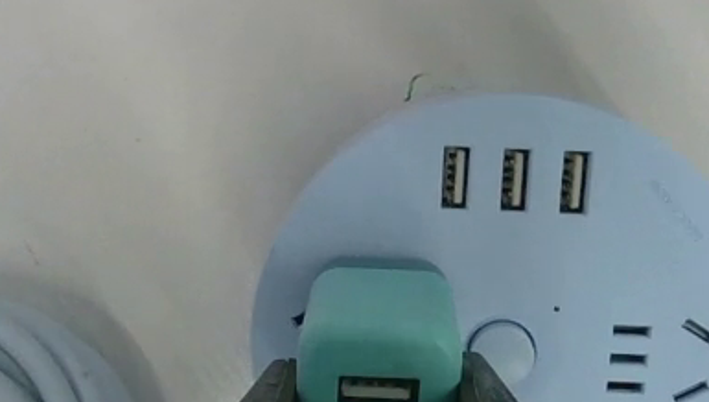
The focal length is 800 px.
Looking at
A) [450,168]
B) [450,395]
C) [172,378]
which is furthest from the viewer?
[172,378]

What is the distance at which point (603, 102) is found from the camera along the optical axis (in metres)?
0.238

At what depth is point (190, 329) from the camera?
0.233 m

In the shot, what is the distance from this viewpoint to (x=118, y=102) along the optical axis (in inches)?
9.51

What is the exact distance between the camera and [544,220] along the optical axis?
0.518 feet

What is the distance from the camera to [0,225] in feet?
0.780

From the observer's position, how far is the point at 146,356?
0.232m

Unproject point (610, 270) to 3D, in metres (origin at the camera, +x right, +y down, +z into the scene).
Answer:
(0.052, 0.014, 0.158)

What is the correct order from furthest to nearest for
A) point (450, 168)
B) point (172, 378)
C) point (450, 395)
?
1. point (172, 378)
2. point (450, 168)
3. point (450, 395)

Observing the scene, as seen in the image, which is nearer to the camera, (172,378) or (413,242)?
(413,242)

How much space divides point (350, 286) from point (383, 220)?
0.087 ft

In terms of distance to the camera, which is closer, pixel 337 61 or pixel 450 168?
pixel 450 168

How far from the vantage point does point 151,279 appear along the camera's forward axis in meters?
0.235

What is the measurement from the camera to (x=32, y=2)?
0.246 meters

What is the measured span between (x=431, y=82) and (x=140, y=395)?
0.412 ft

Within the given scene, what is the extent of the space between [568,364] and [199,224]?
0.120 meters

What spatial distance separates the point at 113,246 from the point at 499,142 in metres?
0.129

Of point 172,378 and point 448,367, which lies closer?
point 448,367

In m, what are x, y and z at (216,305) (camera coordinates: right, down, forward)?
(-0.040, 0.031, 0.233)

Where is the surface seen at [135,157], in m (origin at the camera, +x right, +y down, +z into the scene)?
(-0.064, -0.012, 0.239)

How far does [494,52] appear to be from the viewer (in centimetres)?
24.1

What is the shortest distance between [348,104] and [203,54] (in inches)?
1.79

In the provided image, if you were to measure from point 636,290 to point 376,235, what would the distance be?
54 millimetres
